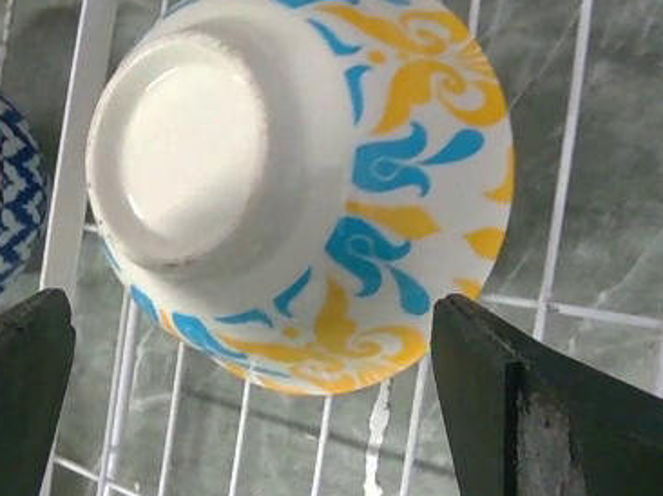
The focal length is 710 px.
Check if point column 6, row 127 is closer to camera than point column 245, row 125.
a: No b: Yes
a
Check whether the distance from the camera to point column 348, row 402 exceeds 200 mm.
a: Yes b: No
a
Work out whether point column 250, row 306 or point column 100, row 20 is the more distant one.
a: point column 250, row 306 b: point column 100, row 20
b
please estimate depth for point column 433, row 267
a: 83 mm b: 636 mm c: 164 mm d: 323 mm
c
Point column 388, row 47 closer than 100 mm to the lens?
a: No b: Yes
a
Give the 3D distance separating point column 245, row 125 and point column 100, row 20.
a: 68 mm b: 120 mm
b
